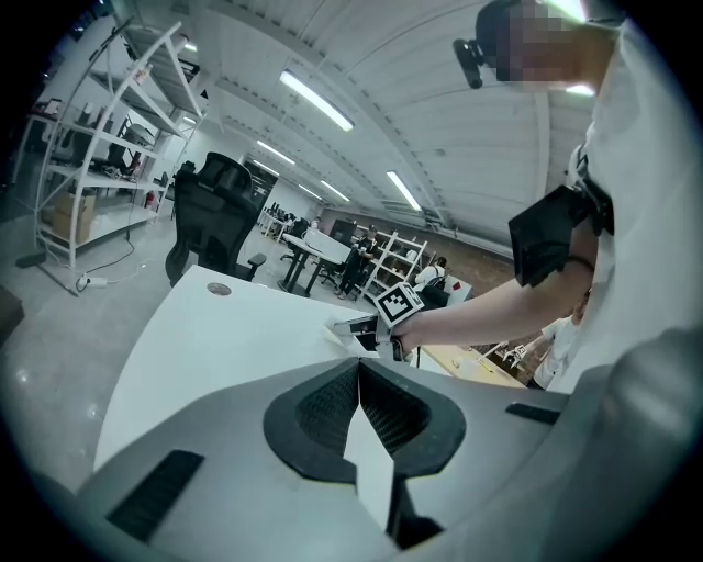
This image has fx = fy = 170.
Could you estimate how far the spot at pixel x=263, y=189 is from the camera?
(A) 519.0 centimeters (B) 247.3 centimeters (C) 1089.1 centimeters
A
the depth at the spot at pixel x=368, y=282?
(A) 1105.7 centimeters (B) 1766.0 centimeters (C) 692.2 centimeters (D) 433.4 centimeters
D
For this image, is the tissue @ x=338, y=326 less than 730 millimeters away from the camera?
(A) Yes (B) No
A
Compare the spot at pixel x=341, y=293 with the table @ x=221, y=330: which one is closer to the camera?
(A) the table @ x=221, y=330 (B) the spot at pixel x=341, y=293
A
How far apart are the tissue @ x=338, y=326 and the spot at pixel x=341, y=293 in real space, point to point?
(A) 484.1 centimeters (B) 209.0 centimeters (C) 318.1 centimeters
C
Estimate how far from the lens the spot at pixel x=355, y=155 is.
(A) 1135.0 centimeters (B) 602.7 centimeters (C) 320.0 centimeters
C
